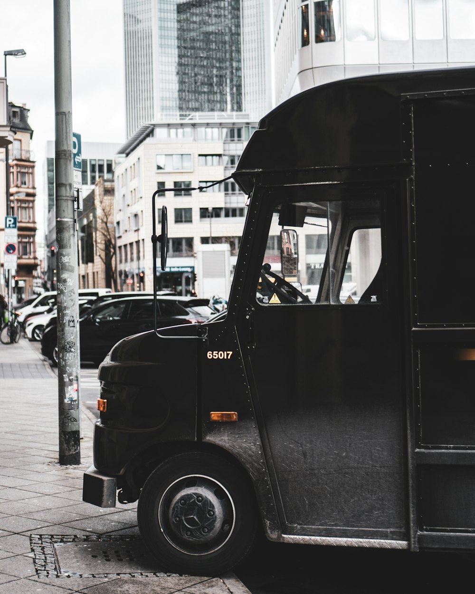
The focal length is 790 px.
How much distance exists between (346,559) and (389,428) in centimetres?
120

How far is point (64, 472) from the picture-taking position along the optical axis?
295 inches

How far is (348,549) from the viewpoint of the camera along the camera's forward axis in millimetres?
5305

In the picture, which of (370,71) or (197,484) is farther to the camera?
(370,71)

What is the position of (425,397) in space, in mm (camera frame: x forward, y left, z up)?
(4262, -1011, -538)

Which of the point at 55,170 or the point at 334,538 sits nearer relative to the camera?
the point at 334,538

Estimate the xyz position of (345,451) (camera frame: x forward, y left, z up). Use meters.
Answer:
(4.39, -0.60, -0.85)

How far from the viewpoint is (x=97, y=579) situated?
14.9 ft

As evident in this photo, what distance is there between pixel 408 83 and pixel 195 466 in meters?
2.49

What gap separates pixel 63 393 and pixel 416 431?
14.8ft

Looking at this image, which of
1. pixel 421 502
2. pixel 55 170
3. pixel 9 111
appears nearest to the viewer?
pixel 421 502

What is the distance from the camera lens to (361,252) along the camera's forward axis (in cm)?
453

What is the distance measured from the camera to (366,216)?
4.46 metres

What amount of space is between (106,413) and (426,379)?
196 cm

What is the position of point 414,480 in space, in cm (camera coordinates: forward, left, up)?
(427, -96, -99)

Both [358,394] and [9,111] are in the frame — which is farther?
[9,111]

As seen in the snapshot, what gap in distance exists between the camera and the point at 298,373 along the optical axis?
14.6 ft

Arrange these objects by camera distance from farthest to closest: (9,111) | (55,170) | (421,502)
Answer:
(9,111) → (55,170) → (421,502)

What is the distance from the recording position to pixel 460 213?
4285 millimetres

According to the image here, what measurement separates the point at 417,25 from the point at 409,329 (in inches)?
1008

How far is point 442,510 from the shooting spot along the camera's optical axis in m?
4.23

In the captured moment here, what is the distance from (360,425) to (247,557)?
1.10 metres

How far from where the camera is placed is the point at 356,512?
4363mm
